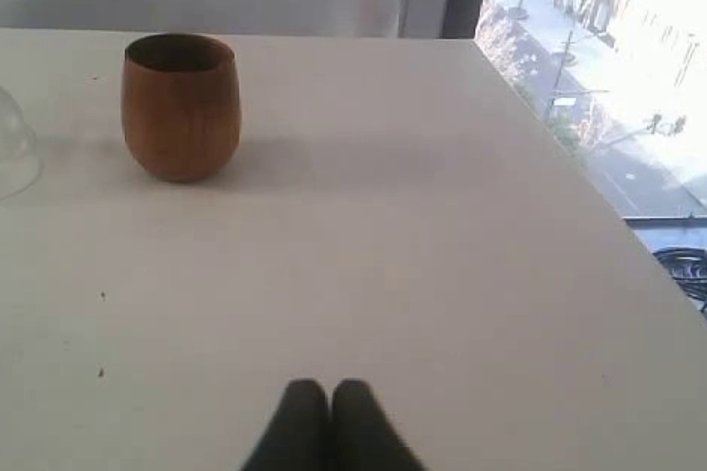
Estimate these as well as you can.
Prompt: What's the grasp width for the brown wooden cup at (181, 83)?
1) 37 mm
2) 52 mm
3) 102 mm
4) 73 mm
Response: 4)

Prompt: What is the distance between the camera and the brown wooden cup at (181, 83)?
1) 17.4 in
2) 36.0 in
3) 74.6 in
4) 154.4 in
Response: 1)

